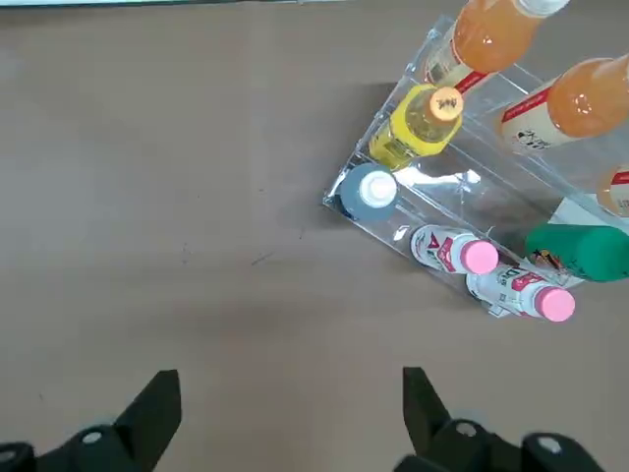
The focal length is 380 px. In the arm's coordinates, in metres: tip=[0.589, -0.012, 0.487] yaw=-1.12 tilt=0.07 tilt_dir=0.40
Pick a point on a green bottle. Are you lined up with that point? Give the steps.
Green bottle: at (593, 253)
Going straight down, the gripper lands at: (310, 257)
Gap right in the image: about 0.318 m
Gap up in the image: about 0.022 m
Image right, in the arm's axes = (cos(yaw), sin(yaw)) = (cos(-1.12), sin(-1.12)) = (0.436, -0.900)
Image up, in the arm's axes = (-sin(yaw), cos(yaw)) = (0.900, 0.436)
Move = gap right * image right + gap up * image up = 0.318 * (0.436, -0.900) + 0.022 * (0.900, 0.436) = (0.158, -0.277) m
New position = tip + move = (0.589, -0.012) + (0.158, -0.277) = (0.747, -0.289) m
Length of the move = sqrt(0.158^2 + (-0.277)^2) = 0.319 m
Lined up (within 0.02 m)? 0.319 >= 0.02, so no
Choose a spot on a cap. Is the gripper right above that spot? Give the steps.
Cap: at (479, 255)
Going straight down, the gripper lands at: (310, 257)
Gap right in the image: about 0.195 m
Gap up in the image: about 0.020 m
Image right, in the arm's axes = (cos(yaw), sin(yaw)) = (cos(-1.12), sin(-1.12)) = (0.436, -0.900)
Image up, in the arm's axes = (-sin(yaw), cos(yaw)) = (0.900, 0.436)
Move = gap right * image right + gap up * image up = 0.195 * (0.436, -0.900) + 0.020 * (0.900, 0.436) = (0.103, -0.167) m
New position = tip + move = (0.589, -0.012) + (0.103, -0.167) = (0.692, -0.179) m
Length of the move = sqrt(0.103^2 + (-0.167)^2) = 0.196 m
Lined up (within 0.02 m)? 0.196 >= 0.02, so no
